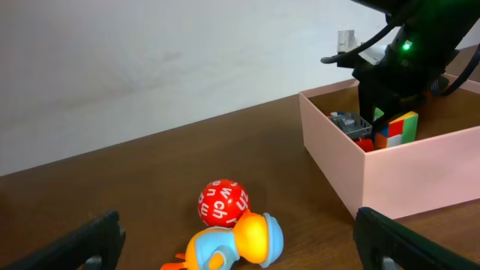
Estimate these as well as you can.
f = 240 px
- Scanning this photo from bottom to top, which do you reach first, the ball or the multicoloured cube near [399, 133]?
a) the ball
b) the multicoloured cube
- a)
- Which of the multicoloured cube near [399, 133] or the ball has the larger y coordinate if y increases downward in the image?
a) the multicoloured cube
b) the ball
- b)
- Suppose the image were accidentally flipped horizontally. Would the multicoloured cube near [399, 133] then show up to the right or left of the ball?
a) right
b) left
- b)
- A tray lid slides in from the camera's right side. Which is hidden last: the ball or the multicoloured cube near [399, 133]?
a) the multicoloured cube
b) the ball
- b)
